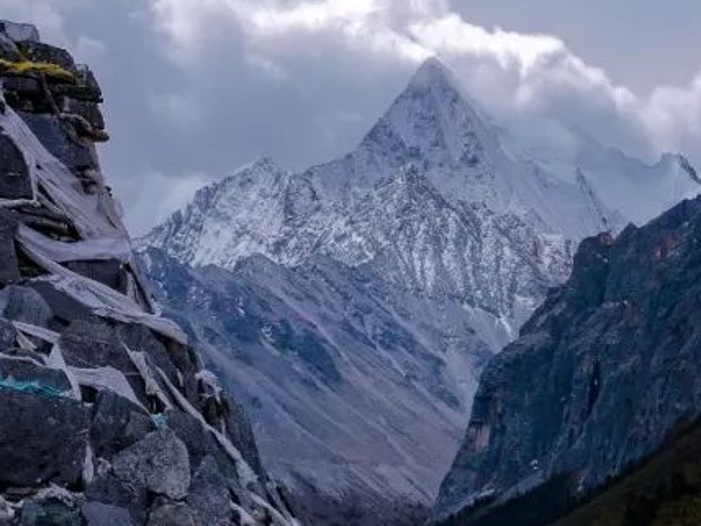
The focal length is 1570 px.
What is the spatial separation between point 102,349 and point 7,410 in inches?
91.9

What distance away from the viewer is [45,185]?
95.5ft

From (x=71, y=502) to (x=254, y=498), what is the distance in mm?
3812

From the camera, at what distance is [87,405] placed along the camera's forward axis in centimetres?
2455

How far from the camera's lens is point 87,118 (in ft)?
103

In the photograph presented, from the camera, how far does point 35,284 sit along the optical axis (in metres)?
27.1

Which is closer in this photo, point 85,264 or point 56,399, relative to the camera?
point 56,399

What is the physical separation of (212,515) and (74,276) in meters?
5.46

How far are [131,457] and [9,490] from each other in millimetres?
1907

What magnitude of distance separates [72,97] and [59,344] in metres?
7.38

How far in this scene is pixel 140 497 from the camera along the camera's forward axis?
2422cm

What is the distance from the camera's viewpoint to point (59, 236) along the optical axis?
28.7m

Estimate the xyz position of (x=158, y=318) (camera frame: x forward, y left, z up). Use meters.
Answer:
(28.11, 3.35, -0.98)

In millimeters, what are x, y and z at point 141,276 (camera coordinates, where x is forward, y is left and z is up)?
(30337, 3916, -247)

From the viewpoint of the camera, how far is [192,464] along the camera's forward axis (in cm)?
2570

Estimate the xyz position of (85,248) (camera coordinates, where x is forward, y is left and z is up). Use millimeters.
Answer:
(28418, 4632, 262)

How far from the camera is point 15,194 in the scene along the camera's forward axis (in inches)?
1133

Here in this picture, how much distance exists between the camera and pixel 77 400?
957 inches

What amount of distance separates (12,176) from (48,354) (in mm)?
4808
